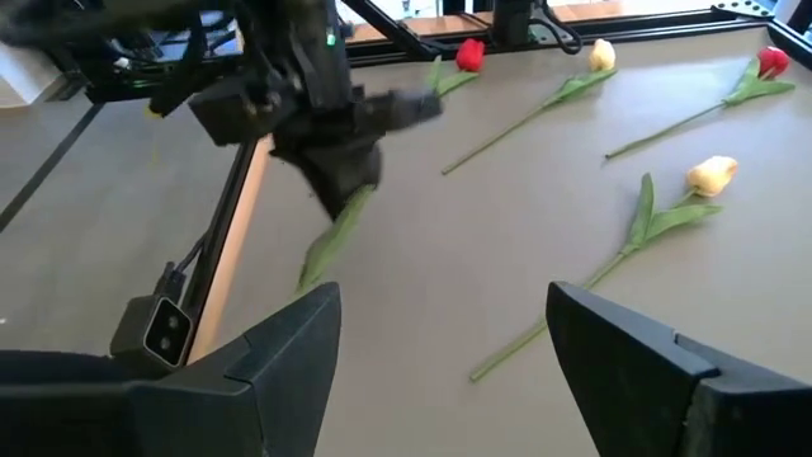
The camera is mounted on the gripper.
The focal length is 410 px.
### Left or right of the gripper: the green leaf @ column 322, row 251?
Left.

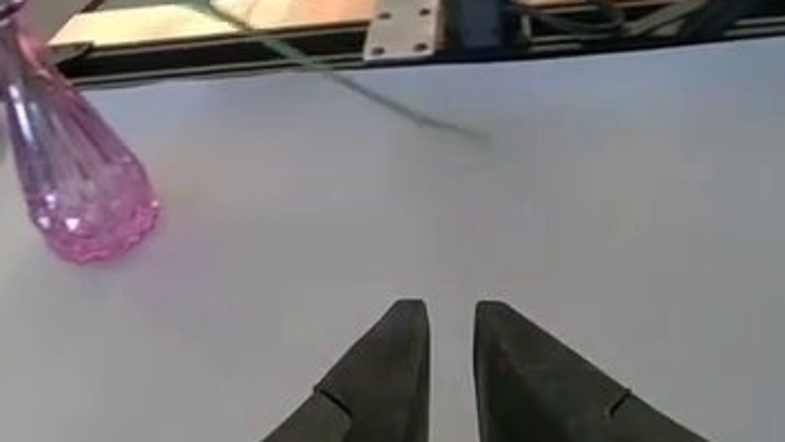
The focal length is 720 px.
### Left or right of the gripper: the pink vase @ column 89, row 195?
Left.

